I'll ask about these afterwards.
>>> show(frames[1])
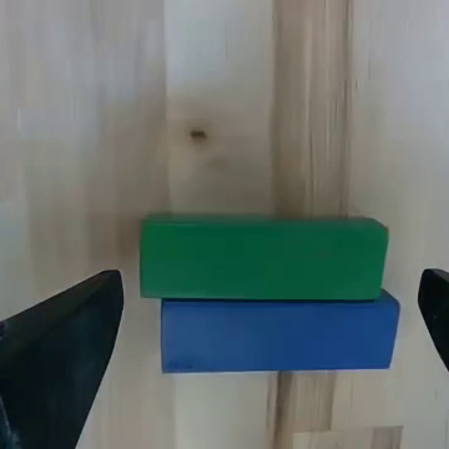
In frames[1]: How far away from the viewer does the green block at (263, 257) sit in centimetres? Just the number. 12.0
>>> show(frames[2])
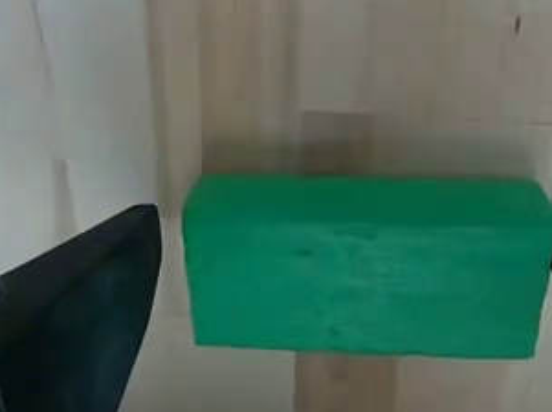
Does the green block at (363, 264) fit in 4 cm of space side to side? yes
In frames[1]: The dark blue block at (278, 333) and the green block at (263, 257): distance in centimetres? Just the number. 2.5
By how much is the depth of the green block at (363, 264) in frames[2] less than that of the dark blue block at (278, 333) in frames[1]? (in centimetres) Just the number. 3.3
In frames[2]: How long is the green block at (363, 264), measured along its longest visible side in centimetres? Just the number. 5.7
